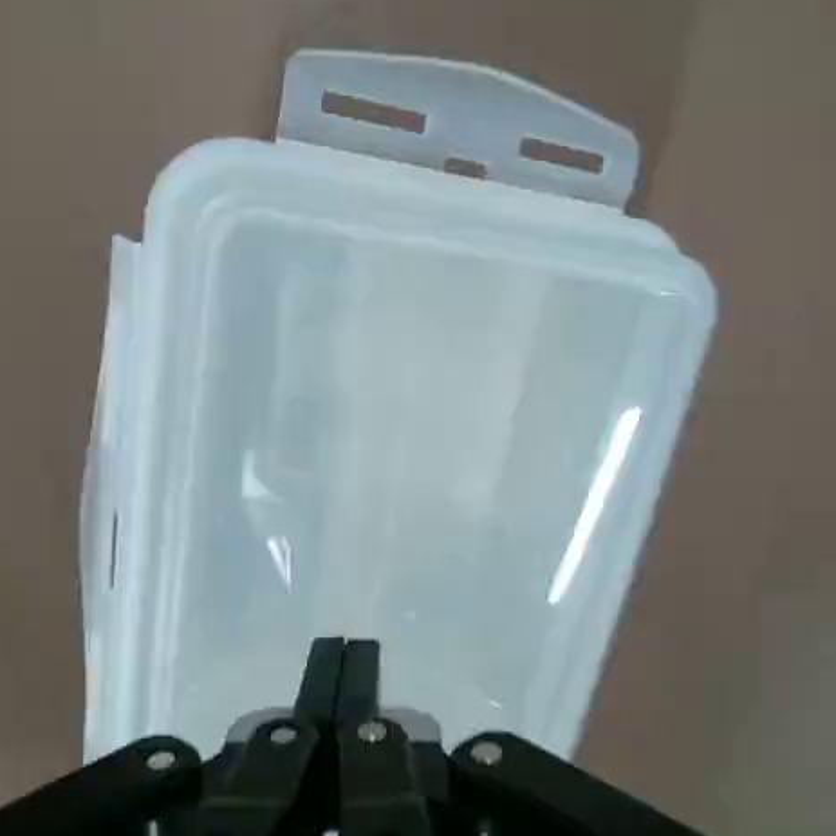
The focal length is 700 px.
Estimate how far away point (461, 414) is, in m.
0.303
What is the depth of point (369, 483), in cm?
30.6
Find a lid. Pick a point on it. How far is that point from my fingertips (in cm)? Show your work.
Where the fingertips would meet: at (350, 668), depth ~ 15.6 cm
Lid: at (396, 383), depth ~ 29.8 cm
Forward = object depth - fingertip depth = 29.8 - 15.6 = 14.2 cm
Right of the fingertips ~ 1.2 cm
Down from the fingertips ~ -7.2 cm
Distance = sqrt(forward**2 + right**2 + down**2) = sqrt(14.2**2 + 1.2**2 + (-7.2)**2) = 16.0 cm
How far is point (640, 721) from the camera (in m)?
0.388
